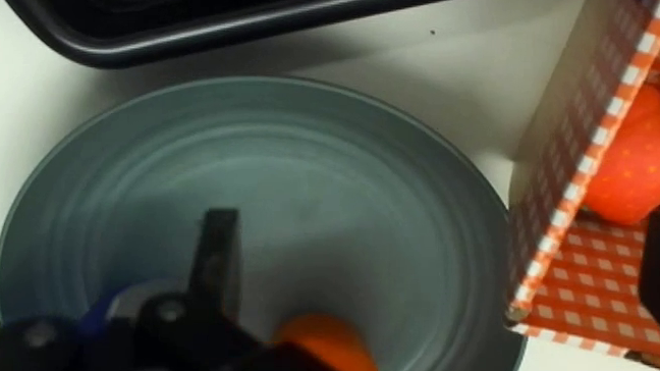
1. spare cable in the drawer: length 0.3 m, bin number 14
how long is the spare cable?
The spare cable is 0.3 m long.
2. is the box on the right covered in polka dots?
No, it has a checked pattern, not polka dots.
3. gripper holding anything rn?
Can't tell for sure, the gripper is dark and blurry, with a blue and whitish blur right by it.
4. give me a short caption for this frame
A robot's wrist view of a large plate on a white surface, with a dark tray and a patterned box nearby.
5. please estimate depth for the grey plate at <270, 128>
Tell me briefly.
Maybe 0.338 m.
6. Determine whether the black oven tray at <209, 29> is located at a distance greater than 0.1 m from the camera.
yes
